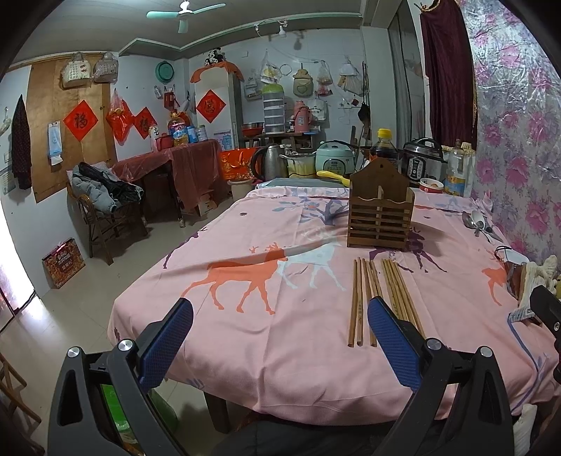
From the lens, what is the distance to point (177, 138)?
1.61 metres

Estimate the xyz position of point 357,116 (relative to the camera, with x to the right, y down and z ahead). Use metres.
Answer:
(0.909, -1.465, 2.177)

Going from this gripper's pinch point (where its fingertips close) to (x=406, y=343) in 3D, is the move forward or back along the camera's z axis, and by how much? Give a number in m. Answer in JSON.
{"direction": "back", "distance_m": 0.061}

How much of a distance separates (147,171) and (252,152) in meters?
1.06

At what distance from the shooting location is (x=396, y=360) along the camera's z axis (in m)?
0.07

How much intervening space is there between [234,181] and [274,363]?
7.018 feet

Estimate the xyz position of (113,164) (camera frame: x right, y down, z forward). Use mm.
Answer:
(-1862, -821, 1749)

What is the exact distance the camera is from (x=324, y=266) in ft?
1.37

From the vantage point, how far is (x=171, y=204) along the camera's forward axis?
2.53m

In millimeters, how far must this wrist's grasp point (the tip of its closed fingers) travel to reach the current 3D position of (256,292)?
245

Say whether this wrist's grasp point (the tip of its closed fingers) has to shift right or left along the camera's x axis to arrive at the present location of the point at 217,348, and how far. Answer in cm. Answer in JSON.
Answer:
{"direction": "left", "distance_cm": 8.8}

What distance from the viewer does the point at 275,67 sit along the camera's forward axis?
208.8 centimetres

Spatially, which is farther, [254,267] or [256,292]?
[254,267]

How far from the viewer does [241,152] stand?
2.11 meters

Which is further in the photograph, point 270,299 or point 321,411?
point 270,299

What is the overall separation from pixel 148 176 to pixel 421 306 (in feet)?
8.78

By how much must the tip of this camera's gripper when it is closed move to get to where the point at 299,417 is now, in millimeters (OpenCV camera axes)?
(21, 181, 64)

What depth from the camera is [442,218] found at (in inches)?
22.31

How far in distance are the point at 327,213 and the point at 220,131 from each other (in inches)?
90.51

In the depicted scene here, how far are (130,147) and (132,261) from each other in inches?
58.41

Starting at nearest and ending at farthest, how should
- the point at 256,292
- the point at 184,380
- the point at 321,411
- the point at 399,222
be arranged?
the point at 321,411, the point at 184,380, the point at 256,292, the point at 399,222

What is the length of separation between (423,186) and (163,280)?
0.99 m

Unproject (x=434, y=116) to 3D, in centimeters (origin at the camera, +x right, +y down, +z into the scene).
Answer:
(90.7, -72.3, 88.5)

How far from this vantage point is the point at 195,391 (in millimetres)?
639

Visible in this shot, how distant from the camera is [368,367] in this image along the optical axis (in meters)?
0.22

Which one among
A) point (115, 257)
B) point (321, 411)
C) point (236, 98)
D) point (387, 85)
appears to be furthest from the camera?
point (236, 98)
